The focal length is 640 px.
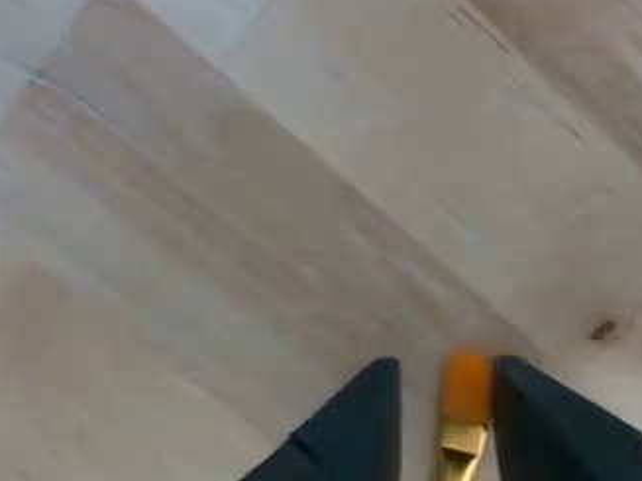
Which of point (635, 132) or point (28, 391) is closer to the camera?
point (635, 132)

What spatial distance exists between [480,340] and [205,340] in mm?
45

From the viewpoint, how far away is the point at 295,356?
0.350ft

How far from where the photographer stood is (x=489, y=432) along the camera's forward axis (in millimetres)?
105

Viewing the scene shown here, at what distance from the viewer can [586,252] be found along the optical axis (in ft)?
0.317

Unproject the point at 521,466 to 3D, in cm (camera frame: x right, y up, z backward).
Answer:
(2.8, -3.1, -8.5)

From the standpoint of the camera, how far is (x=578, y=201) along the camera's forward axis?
9.5cm

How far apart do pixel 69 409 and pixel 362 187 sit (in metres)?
0.064

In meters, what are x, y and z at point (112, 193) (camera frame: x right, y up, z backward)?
(-0.032, 0.007, -0.104)

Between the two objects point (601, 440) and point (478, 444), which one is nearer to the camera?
point (601, 440)

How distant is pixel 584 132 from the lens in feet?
0.304

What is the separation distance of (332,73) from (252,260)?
31mm

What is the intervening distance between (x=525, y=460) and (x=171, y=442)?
6.2cm

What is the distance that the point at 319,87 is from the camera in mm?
96

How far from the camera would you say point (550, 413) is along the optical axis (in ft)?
0.254

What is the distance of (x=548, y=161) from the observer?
9.4cm

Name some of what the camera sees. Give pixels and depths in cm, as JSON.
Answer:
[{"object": "paintbrush", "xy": [454, 460], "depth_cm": 10.6}]

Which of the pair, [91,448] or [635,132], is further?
[91,448]
